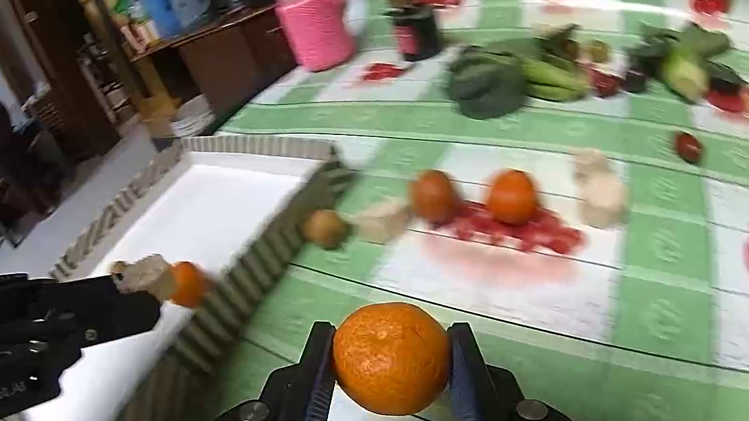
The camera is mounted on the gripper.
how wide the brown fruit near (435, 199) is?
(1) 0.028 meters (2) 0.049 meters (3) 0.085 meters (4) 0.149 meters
1

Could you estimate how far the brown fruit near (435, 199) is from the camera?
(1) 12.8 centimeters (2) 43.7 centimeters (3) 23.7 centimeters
3

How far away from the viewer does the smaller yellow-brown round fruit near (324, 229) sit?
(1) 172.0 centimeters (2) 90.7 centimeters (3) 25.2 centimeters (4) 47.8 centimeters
3

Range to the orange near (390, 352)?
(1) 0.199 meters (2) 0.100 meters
2

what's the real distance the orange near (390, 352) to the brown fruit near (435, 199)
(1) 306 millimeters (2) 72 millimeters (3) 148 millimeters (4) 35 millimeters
3

